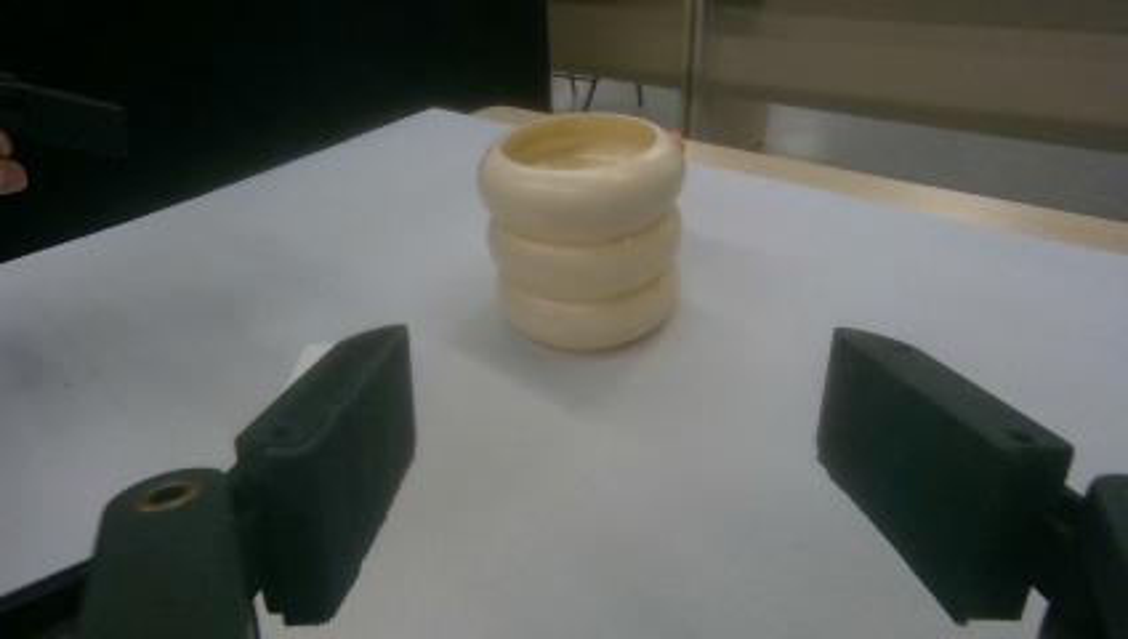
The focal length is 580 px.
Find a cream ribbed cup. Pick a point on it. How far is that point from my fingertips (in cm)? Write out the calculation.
Where the fingertips would meet: pixel (608, 352), depth: about 11.2 cm
Cream ribbed cup: pixel (581, 174), depth: about 25.4 cm
Ahead = object depth - fingertip depth = 25.4 - 11.2 = 14.2 cm
Right of the fingertips: about -0.1 cm
Down from the fingertips: about -7.0 cm
Total distance = sqrt(ahead^2 + right^2 + down^2) = sqrt(14.2^2 + (-0.1)^2 + (-7.0)^2) = 15.8 cm
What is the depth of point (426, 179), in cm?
49.8
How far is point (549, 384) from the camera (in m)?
0.287
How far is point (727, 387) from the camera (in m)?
0.279
